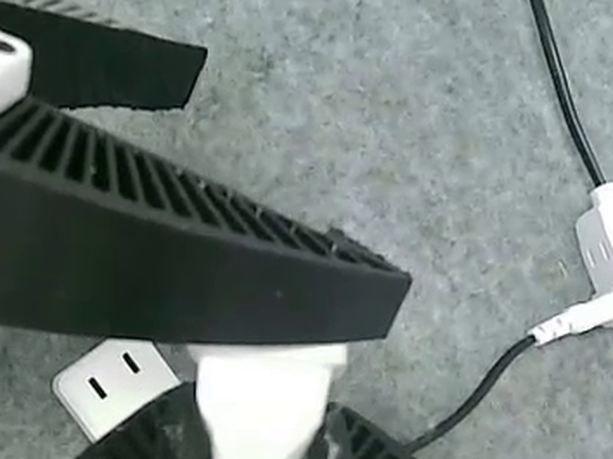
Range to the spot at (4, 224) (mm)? 106 mm
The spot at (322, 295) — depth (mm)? 119 mm
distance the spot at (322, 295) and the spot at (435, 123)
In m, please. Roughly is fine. 0.21 m
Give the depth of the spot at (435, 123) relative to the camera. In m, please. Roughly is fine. 0.32 m
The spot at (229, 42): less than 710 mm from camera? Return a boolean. True
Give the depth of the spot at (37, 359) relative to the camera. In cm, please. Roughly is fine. 24 cm
